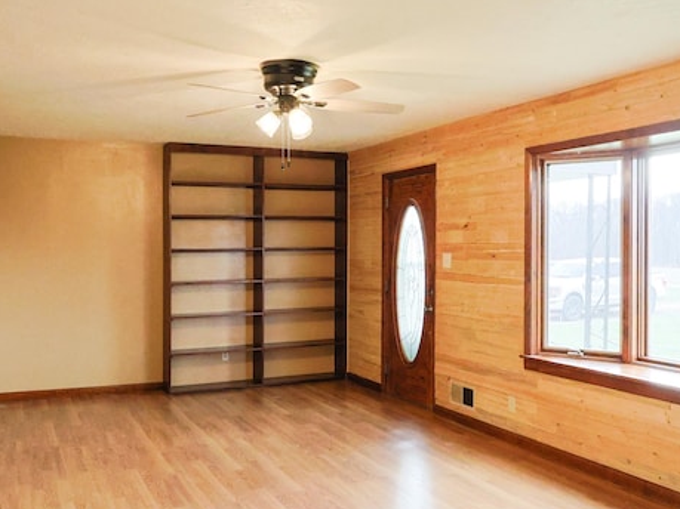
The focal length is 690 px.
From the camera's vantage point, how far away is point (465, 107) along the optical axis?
201 inches

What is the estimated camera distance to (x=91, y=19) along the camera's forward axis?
3077mm

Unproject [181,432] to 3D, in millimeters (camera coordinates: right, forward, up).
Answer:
(-1252, 5419, -1409)

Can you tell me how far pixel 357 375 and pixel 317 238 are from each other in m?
1.54

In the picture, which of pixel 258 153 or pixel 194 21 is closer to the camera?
pixel 194 21

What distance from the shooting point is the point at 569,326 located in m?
4.91

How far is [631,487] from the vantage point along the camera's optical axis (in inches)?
162

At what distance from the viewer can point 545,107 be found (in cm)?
476

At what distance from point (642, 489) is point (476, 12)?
2888mm

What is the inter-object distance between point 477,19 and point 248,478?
119 inches

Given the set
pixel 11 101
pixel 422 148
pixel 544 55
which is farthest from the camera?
pixel 422 148

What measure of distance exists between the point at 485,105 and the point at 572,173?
796mm

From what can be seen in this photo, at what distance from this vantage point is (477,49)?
141 inches

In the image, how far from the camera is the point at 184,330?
7027mm

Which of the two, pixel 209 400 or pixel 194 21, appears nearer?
pixel 194 21

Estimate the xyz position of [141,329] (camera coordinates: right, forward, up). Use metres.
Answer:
(-2.03, 7.01, -0.76)

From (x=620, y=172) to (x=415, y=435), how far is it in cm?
244

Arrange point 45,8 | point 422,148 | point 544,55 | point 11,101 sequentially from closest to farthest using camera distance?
point 45,8
point 544,55
point 11,101
point 422,148

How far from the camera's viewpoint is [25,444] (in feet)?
16.6

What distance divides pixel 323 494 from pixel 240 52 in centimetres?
255

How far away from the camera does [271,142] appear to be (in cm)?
703

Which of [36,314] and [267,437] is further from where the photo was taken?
[36,314]

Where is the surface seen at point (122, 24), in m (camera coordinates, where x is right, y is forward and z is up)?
(-0.99, 3.13, 1.05)
